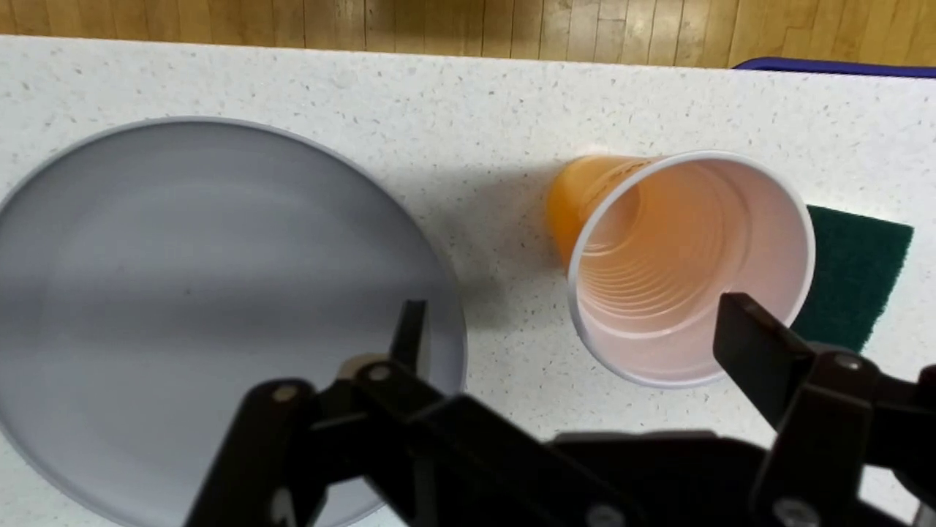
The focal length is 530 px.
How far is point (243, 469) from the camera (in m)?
0.085
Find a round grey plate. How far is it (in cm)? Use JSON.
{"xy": [216, 262], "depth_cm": 29.2}
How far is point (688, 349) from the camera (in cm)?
22.4
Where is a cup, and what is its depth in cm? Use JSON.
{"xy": [681, 228], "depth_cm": 27.0}
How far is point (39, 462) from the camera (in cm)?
31.0
